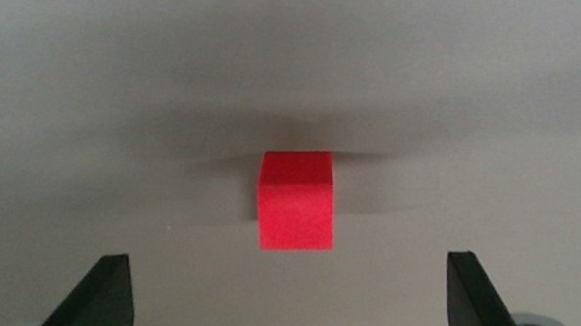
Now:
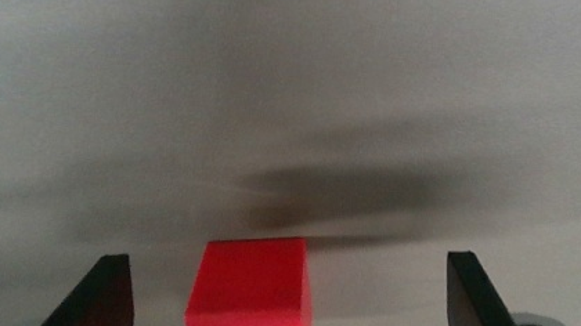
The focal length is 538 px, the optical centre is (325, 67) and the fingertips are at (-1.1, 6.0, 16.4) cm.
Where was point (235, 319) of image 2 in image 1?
[289, 191]
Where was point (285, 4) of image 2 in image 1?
out of view
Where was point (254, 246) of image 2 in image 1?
[296, 156]
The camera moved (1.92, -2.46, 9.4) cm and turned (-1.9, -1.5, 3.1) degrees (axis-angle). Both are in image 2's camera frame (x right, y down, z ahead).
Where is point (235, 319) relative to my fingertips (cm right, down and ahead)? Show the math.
Same point in image 1: (289, 191)
Lens distortion: small
With the camera's turn undone = (289, 191) rotated by (1.9, 1.5, -3.1) degrees = (310, 174)
Disparity in y = 174 - 319 = -145 px
Pixels from centre = 174 - 67 = 107 px
Depth = (focal length × move down - pixels from centre × move ahead) / disparity = (538 × (-2.46) - 107 × 9.4) / (-145) = (-1323.48 - 1005.8) / (-145) = -2329.28 / (-145) = 16.1 cm
Right of the camera ≈ -2.7 cm
Down from the camera ≈ 7.7 cm
Offset = (right, down, depth) - fingertips = (-2.7, 7.7, 16.1) - (-1.1, 6.0, 16.4) = (-1.6, 1.7, -0.3) cm
Between the fingers? maybe
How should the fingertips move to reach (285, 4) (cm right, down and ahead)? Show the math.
Same point in image 1: out of view, so can't triangulate
Depth by eye ≈ 16.0 cm
Right of the camera = (x - centre x) × depth / focal length = (285 - 325) × 16.0 / 538 = -1.2 cm
Down from the camera = (y - centre y) × depth / focal length = (4 - 67) × 16.0 / 538 = -1.9 cm
Offset = (right, down, depth) - fingertips = (-1.2, -1.9, 16.0) - (-1.1, 6.0, 16.4) = (-0.1, -7.9, -0.4) cm
Between the fingers? no
